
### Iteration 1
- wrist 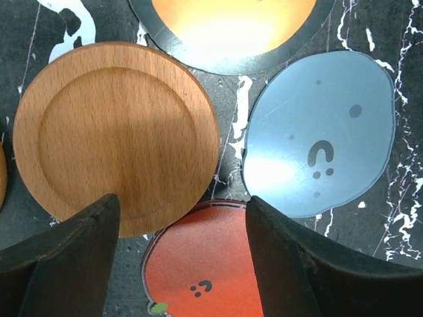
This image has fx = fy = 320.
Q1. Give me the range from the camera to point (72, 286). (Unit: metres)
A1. 0.084

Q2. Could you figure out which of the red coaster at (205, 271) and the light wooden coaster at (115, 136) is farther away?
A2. red coaster


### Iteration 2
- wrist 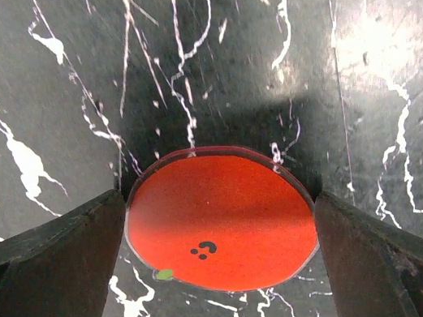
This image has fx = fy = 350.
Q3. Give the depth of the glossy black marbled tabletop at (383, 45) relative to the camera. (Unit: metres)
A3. 0.116

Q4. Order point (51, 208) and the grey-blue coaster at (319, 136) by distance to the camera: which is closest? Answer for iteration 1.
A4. point (51, 208)

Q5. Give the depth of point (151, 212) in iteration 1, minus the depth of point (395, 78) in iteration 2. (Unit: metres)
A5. 0.032


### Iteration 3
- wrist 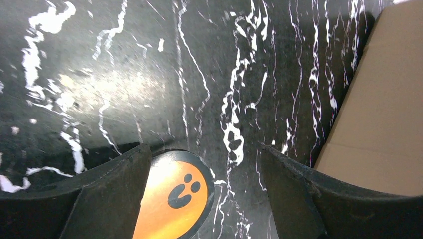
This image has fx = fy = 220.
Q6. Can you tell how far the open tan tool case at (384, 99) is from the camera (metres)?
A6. 0.293


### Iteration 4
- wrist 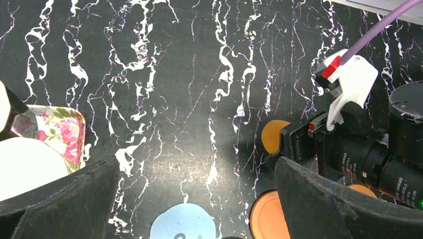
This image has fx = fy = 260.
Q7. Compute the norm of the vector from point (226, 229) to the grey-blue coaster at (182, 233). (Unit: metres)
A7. 0.064

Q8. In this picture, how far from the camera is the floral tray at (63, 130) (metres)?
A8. 0.338

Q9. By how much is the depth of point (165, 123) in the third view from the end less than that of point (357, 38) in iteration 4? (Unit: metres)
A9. 0.390

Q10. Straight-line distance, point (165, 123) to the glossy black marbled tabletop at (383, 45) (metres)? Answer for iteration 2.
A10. 0.081

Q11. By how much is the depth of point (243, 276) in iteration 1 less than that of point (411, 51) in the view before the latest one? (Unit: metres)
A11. 0.122

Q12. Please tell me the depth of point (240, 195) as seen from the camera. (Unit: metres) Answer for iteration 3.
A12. 0.221

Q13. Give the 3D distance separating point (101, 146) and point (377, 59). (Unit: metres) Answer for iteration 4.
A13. 0.526

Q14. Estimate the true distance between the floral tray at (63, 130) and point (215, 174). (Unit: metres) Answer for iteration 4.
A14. 0.217

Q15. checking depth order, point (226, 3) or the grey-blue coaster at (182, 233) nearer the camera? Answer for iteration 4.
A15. grey-blue coaster at (182, 233)

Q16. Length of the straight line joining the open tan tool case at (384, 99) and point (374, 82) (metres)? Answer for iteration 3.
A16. 0.040

